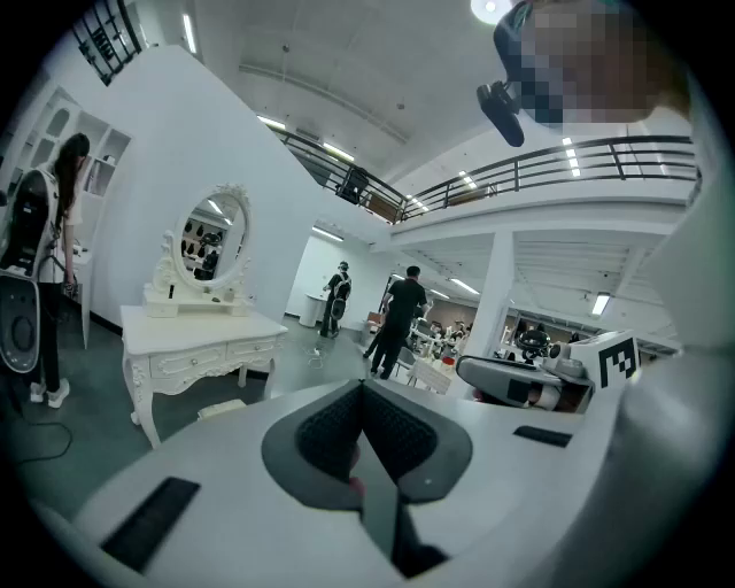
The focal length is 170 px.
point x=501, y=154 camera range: 270 centimetres
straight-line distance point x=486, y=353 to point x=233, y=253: 238 centimetres
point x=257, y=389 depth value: 139 centimetres
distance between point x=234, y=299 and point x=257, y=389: 94 centimetres
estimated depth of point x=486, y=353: 149 centimetres
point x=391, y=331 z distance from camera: 264 centimetres
